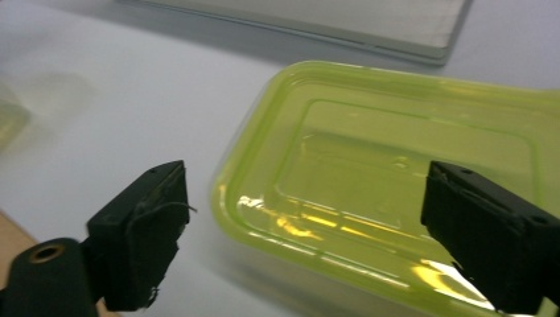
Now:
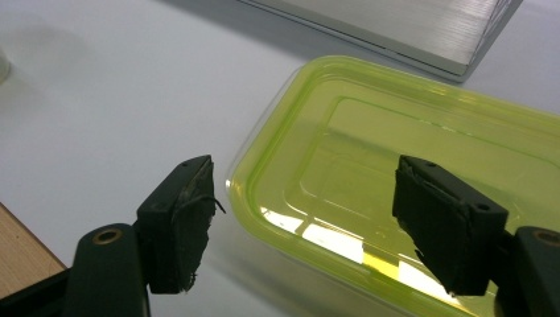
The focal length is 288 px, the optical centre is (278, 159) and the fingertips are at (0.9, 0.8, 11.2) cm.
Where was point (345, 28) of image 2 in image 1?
[323, 30]
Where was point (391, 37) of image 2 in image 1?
[367, 32]
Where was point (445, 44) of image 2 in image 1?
[421, 30]
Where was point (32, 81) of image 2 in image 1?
[46, 123]
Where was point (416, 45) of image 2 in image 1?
[392, 36]
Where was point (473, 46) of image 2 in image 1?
[450, 28]
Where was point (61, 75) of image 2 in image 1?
[69, 114]
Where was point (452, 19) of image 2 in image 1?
[426, 4]
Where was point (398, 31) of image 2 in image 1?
[373, 24]
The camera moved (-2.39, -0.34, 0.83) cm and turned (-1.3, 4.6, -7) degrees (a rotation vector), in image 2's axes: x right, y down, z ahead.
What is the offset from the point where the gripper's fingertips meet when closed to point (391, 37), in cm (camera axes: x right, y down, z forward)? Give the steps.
Match in image 1: (367, 32)
Lens distortion: small
Without the rotation = (367, 32) rotated by (1.3, -4.6, 7) degrees = (358, 37)
Disparity in x = 358 - 391 = -33 px
Pixels from centre = 358 - 278 = 80 px
Depth = (focal length * move right - pixels from centre * move ahead) / disparity = (288 * (-2.39) - 80 * 0.83) / (-33) = (-688.32 - 66.4) / (-33) = -754.72 / (-33) = 22.9 cm
Right of the camera = (x - centre x) * depth / focal length = (391 - 278) * 22.9 / 288 = 9.0 cm
Down from the camera = (y - centre y) * depth / focal length = (37 - 159) * 22.9 / 288 = -9.7 cm
From the fingertips = (right, down, depth) - fingertips = (9.0, -9.7, 22.9) - (0.9, 0.8, 11.2) = (8.1, -10.5, 11.7) cm
Between the fingers? no
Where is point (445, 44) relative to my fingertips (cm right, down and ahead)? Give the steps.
Match in image 1: (421, 30)
Lens distortion: small
Without the rotation = (421, 30) rotated by (1.3, -4.6, 7) degrees = (409, 44)
Disparity in x = 409 - 445 = -36 px
Pixels from centre = 409 - 278 = 131 px
Depth = (focal length * move right - pixels from centre * move ahead) / disparity = (288 * (-2.39) - 131 * 0.83) / (-36) = (-688.32 - 108.73) / (-36) = -797.05 / (-36) = 22.1 cm
Right of the camera: about 13.0 cm
Down from the camera: about -8.9 cm
From the fingertips = (right, down, depth) - fingertips = (13.0, -8.9, 22.1) - (0.9, 0.8, 11.2) = (12.1, -9.7, 10.9) cm
Between the fingers? no
